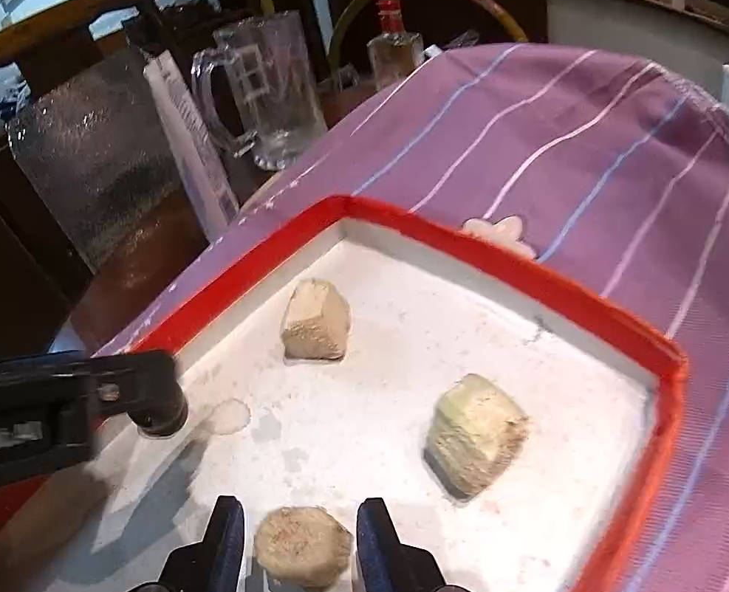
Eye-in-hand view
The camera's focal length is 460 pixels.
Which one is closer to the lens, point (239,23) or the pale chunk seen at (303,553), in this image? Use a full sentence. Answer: The nearer to the camera, of point (239,23) and the pale chunk seen at (303,553), is the pale chunk seen at (303,553).
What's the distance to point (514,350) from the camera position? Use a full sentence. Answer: In this image, the depth of point (514,350) is roughly 19.8 centimetres.
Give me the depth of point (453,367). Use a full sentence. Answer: The distance from the camera to point (453,367) comes out to 19.5 centimetres.
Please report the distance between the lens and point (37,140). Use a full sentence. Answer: The camera sees point (37,140) at a depth of 40.7 centimetres.
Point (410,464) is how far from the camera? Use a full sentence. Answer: The range from the camera to point (410,464) is 16.4 centimetres.
